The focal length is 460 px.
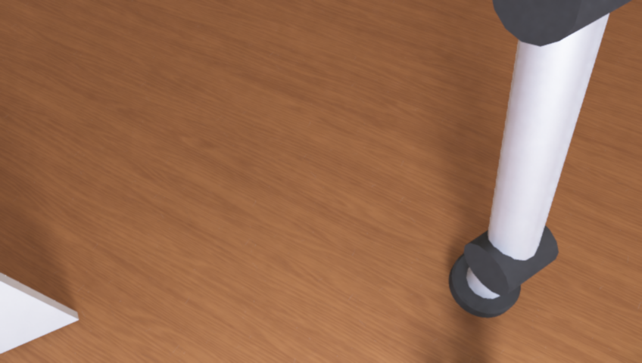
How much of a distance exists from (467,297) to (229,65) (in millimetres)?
723

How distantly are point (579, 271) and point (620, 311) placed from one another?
0.08 m

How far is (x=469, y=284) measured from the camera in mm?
759

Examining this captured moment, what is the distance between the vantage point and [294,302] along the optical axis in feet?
2.60

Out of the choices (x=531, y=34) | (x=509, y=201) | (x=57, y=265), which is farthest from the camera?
(x=57, y=265)

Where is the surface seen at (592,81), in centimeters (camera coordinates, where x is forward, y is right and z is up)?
(101.3, 59.6, 22.0)

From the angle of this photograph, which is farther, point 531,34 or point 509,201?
point 509,201

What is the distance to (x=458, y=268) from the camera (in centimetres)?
77.6

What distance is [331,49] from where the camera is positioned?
1091 mm

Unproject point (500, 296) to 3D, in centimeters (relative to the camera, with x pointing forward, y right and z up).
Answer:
(75.0, 29.1, -18.8)

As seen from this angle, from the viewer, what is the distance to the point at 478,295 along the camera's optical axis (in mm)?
752

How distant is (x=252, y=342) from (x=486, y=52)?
811mm

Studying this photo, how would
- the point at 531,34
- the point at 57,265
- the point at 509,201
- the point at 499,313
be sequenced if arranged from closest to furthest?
the point at 531,34 → the point at 509,201 → the point at 499,313 → the point at 57,265

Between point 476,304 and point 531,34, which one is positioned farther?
point 476,304

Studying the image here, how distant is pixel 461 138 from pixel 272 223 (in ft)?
1.39

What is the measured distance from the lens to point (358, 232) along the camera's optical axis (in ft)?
2.80

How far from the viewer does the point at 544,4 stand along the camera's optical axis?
350 millimetres

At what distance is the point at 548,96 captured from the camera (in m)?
0.42

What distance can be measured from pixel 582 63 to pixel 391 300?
1.670 feet

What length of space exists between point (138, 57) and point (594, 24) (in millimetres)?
998

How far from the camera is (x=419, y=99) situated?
100.6 cm

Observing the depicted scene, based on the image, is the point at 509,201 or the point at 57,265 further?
the point at 57,265

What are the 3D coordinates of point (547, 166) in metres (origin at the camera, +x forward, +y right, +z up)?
(0.485, 0.238, 0.016)
